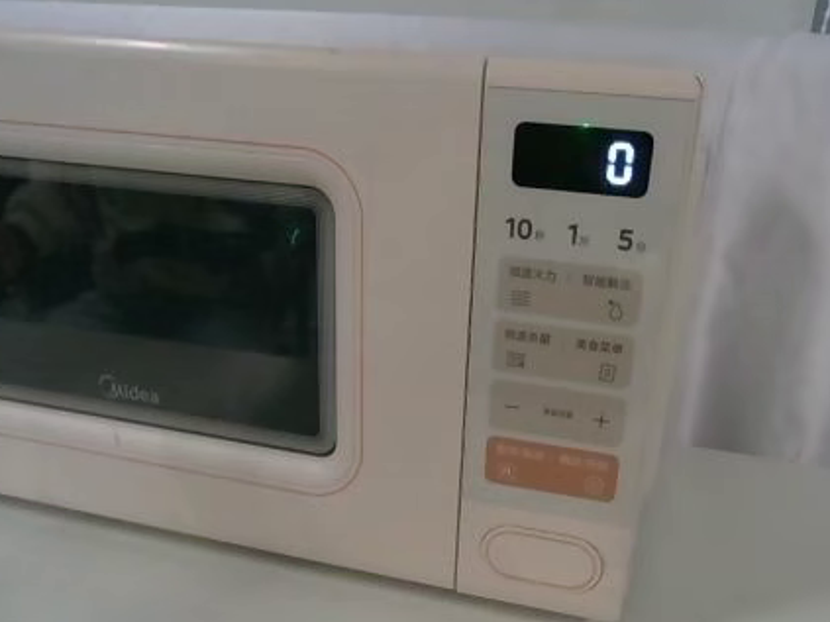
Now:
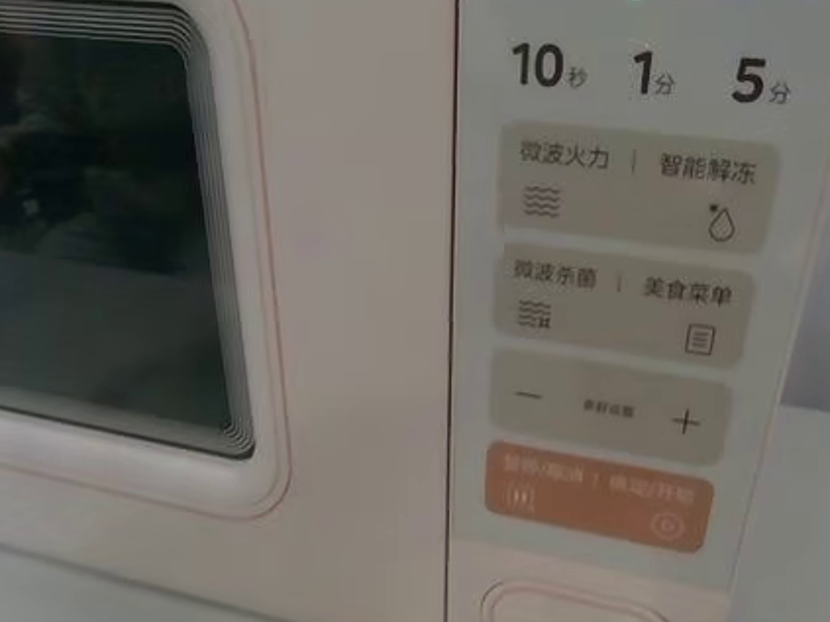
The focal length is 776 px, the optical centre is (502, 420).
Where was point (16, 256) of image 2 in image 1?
[190, 325]
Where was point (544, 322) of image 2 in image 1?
[521, 364]
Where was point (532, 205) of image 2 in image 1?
[515, 299]
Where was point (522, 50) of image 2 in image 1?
[511, 221]
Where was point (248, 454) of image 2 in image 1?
[331, 452]
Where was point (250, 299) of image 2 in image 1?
[344, 351]
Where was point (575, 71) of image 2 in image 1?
[538, 232]
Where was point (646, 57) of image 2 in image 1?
[574, 227]
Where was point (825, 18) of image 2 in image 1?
[659, 213]
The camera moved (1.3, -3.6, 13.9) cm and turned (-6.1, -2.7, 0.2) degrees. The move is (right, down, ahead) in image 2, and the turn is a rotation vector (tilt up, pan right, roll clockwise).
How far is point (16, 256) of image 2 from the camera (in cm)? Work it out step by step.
In image 1: (190, 325)
Lens distortion: small
Corrected for the turn = (190, 325) rotated by (6.1, 2.7, -0.2) degrees = (226, 243)
Disparity in x = 226 − 16 = 210 px
Pixels from centre = 226 − 502 = -276 px
Depth = (focal length × move right − pixels from centre × move ahead) ÷ disparity = (776 × 1.3 − (-276) × 13.9) ÷ 210 = (1008.8 − (-3836.4)) ÷ 210 = 4845.2 ÷ 210 = 23.1 cm
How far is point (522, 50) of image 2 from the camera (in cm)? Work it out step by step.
In image 1: (511, 221)
Lens distortion: small
Corrected for the turn = (511, 221) rotated by (6.1, 2.7, -0.2) degrees = (548, 130)
Disparity in y = 130 − 50 = 80 px
Pixels from centre = 130 − 420 = -290 px
Depth = (focal length × move down − pixels from centre × move ahead) ÷ disparity = (776 × (-3.6) − (-290) × 13.9) ÷ 80 = (-2793.6 − (-4031)) ÷ 80 = 1237.4 ÷ 80 = 15.5 cm
